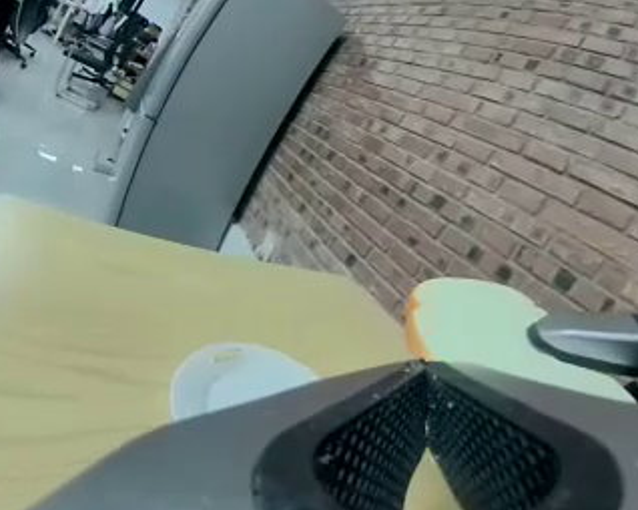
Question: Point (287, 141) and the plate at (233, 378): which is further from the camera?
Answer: Point (287, 141)

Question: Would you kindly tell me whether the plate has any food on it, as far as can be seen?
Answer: The visible part of the plate looks empty.

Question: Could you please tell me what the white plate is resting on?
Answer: A light wooden tabletop.

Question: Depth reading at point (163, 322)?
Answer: 13.1 in

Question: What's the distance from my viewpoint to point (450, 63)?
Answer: 31.5 in

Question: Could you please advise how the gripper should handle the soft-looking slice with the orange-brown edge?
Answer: Hold it gently with light pressure so that it isn't squashed or torn.

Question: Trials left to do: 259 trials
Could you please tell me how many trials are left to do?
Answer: 259 trials

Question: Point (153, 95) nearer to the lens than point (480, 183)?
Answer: No

